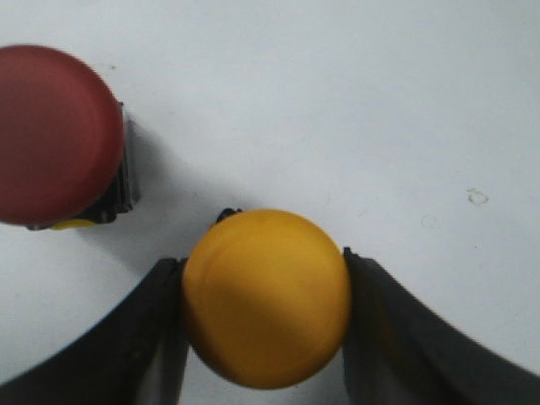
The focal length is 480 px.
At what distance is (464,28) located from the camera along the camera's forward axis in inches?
8.00

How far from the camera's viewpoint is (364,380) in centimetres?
10.6

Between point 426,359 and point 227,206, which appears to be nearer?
point 426,359

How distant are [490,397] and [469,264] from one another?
0.15 meters

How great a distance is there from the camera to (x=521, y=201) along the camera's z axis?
0.677 feet

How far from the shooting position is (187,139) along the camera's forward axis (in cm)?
18.2

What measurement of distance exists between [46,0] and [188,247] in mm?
105

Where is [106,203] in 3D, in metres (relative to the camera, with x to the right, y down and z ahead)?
(-0.047, 0.000, 0.138)

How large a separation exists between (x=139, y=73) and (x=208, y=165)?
0.141 feet

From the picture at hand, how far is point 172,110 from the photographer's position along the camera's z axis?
0.18 m

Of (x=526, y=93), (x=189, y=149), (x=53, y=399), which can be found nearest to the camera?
(x=53, y=399)

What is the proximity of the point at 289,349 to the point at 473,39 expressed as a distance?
0.530 ft

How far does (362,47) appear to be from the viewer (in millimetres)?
195

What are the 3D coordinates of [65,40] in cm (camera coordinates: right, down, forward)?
(-7.5, -5.9, 17.5)

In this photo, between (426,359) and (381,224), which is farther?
(381,224)

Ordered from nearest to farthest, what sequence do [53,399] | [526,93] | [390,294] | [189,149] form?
1. [53,399]
2. [390,294]
3. [189,149]
4. [526,93]

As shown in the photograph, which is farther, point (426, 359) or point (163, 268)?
point (163, 268)

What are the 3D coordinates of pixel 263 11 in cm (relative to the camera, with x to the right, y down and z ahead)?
(-0.3, -7.5, 18.8)

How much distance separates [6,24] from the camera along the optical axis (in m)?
0.17

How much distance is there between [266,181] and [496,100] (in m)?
0.10

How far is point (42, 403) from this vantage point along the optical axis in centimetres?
6.4

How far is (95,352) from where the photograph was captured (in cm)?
7.9

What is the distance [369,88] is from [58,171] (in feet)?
0.43
